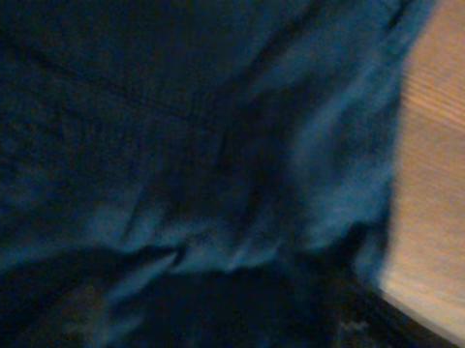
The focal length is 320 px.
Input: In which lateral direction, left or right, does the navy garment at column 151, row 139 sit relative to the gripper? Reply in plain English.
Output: The navy garment is positioned to the gripper's left.
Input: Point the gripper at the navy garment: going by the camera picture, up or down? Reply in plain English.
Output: In the wrist camera image, pointing straight at the navy garment requires the gripper to move up.
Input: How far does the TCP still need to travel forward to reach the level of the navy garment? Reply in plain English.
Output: Looking down the gripper's axis, the fingertips are behind the navy garment by 3.7 cm.
